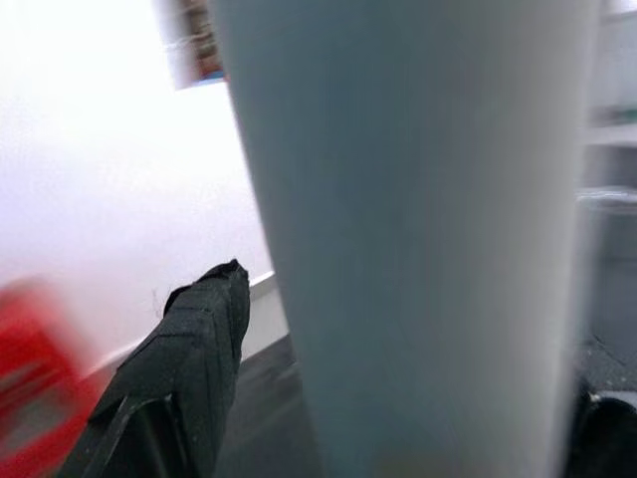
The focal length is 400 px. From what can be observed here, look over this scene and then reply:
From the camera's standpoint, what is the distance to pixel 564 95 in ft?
0.175

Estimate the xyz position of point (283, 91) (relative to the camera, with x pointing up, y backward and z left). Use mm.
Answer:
(15, -40, 3)

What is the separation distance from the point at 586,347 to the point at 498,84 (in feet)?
0.185

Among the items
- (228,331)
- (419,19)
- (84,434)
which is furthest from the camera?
(228,331)

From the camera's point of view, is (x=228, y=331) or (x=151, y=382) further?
(x=228, y=331)

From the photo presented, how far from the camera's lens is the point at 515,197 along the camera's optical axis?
0.155ft

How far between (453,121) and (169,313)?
6.4 cm

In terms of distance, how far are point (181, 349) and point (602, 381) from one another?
2.69 inches

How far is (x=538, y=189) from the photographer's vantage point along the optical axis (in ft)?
0.172

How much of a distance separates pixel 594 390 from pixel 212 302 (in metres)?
0.069

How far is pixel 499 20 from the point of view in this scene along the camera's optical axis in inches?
1.48

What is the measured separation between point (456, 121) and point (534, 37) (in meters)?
0.013

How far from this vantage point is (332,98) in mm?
39

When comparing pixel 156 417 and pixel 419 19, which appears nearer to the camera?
pixel 419 19

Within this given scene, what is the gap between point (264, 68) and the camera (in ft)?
0.132

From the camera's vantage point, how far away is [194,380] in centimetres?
6.8

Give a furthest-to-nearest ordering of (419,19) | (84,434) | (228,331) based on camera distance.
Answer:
(228,331) → (84,434) → (419,19)

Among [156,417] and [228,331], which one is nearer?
[156,417]

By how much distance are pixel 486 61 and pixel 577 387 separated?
0.055 meters

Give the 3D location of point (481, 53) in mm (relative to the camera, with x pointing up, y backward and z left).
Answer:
(17, -37, -15)

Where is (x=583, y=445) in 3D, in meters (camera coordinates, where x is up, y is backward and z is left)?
(-0.034, -0.064, -0.043)

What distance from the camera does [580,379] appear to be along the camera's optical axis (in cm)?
6.4

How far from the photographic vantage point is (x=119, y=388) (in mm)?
62
